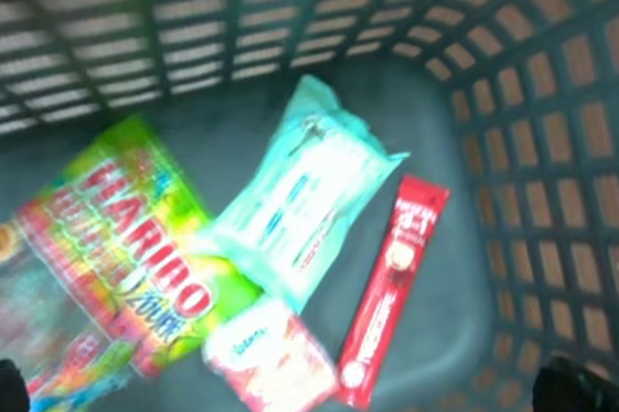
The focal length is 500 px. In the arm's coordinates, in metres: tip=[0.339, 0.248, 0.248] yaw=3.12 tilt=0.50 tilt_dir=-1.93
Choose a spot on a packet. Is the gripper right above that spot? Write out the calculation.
Packet: at (279, 228)
Spot straight below the gripper: (219, 272)
Gap right in the picture ≈ 0.034 m
Gap up in the picture ≈ 0.028 m
Picture right, in the arm's axes = (cos(yaw), sin(yaw)) = (cos(3.12), sin(3.12)) = (-1.000, 0.022)
Picture up, in the arm's axes = (-sin(yaw), cos(yaw)) = (-0.022, -1.000)
Move = gap right * picture right + gap up * picture up = 0.034 * (-1.000, 0.022) + 0.028 * (-0.022, -1.000) = (-0.035, -0.027) m
Goal = tip + move = (0.339, 0.248) + (-0.035, -0.027) = (0.304, 0.221) m
Length of the move = sqrt((-0.035)^2 + (-0.027)^2) = 0.044 m
Lined up (within 0.02 m)? 0.044 >= 0.02, so no
